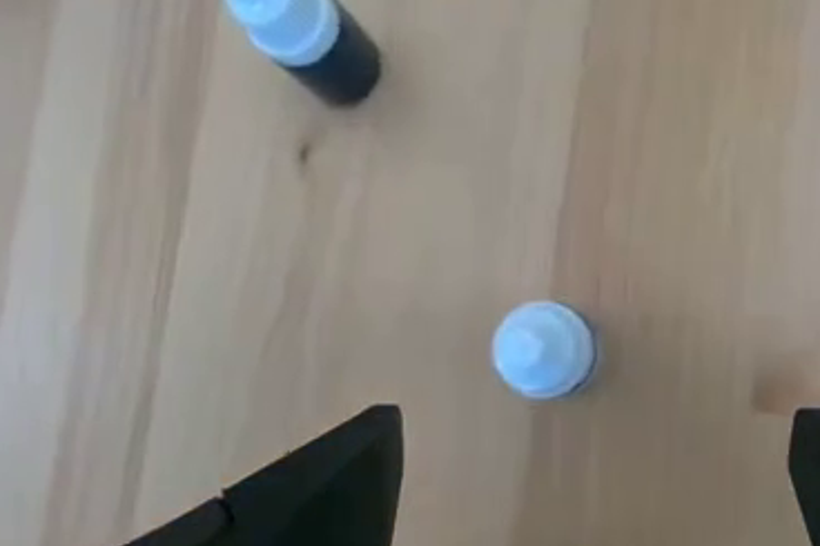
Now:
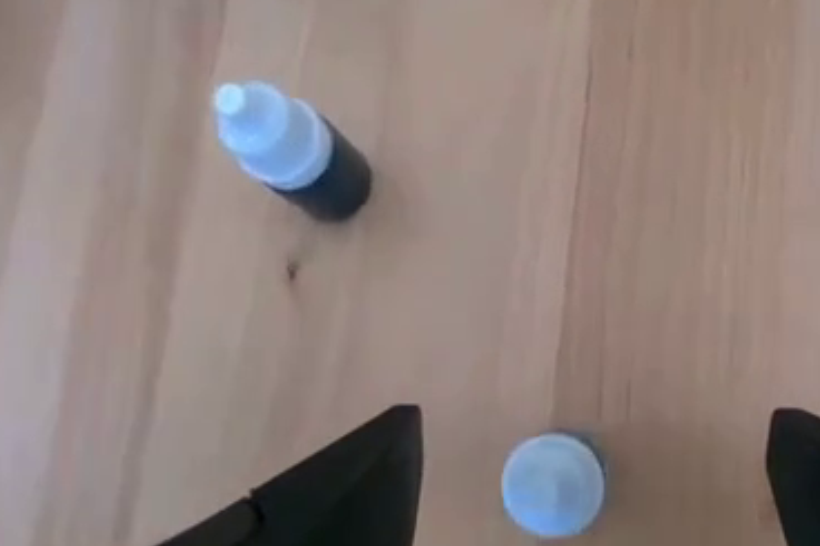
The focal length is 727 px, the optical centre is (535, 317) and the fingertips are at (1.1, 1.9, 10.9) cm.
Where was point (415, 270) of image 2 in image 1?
[422, 155]
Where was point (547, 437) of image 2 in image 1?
[540, 304]
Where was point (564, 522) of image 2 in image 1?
[551, 381]
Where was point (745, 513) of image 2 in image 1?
[737, 395]
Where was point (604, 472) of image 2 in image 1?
[595, 341]
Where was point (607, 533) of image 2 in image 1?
[599, 401]
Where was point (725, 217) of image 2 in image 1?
[729, 110]
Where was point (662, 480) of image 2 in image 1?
[655, 357]
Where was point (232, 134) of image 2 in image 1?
[239, 4]
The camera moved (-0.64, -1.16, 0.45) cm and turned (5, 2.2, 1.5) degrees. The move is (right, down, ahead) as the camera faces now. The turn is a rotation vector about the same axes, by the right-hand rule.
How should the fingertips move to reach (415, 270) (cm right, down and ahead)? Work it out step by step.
Same point in image 1: (422, 155)
Lens distortion: small
Without the rotation = (422, 155) rotated by (-5, -2.2, -1.5) degrees = (392, 223)
Disparity in y = 223 − 270 = -47 px
Pixels from centre = 223 − 317 = -94 px
Depth = (focal length × move down − pixels from centre × move ahead) ÷ disparity = (727 × (-1.16) − (-94) × 0.45) ÷ (-47) = (-843.32 − (-42.3)) ÷ (-47) = -801.02 ÷ (-47) = 17.0 cm
Right of the camera = (x − centre x) × depth ÷ focal length = (415 − 535) × 17.0 ÷ 727 = -2.8 cm
Down from the camera = (y − centre y) × depth ÷ focal length = (270 − 317) × 17.0 ÷ 727 = -1.1 cm
From the fingertips = (right, down, depth) − fingertips = (-2.8, -1.1, 17.0) − (1.1, 1.9, 10.9) = (-3.9, -3.0, 6.1) cm
Between the fingers? no
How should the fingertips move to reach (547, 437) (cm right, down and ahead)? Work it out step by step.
Same point in image 1: (540, 304)
Lens distortion: small
Without the rotation = (540, 304) rotated by (-5, -2.2, -1.5) degrees = (513, 368)
Disparity in y = 368 − 437 = -69 px
Pixels from centre = 368 − 317 = 51 px
Depth = (focal length × move down − pixels from centre × move ahead) ÷ disparity = (727 × (-1.16) − 51 × 0.45) ÷ (-69) = (-843.32 − 22.95) ÷ (-69) = -866.27 ÷ (-69) = 12.6 cm
Right of the camera = (x − centre x) × depth ÷ focal length = (547 − 535) × 12.6 ÷ 727 = 0.2 cm
Down from the camera = (y − centre y) × depth ÷ focal length = (437 − 317) × 12.6 ÷ 727 = 2.1 cm
From the fingertips = (right, down, depth) − fingertips = (0.2, 2.1, 12.6) − (1.1, 1.9, 10.9) = (-0.9, 0.2, 1.7) cm
Between the fingers? maybe
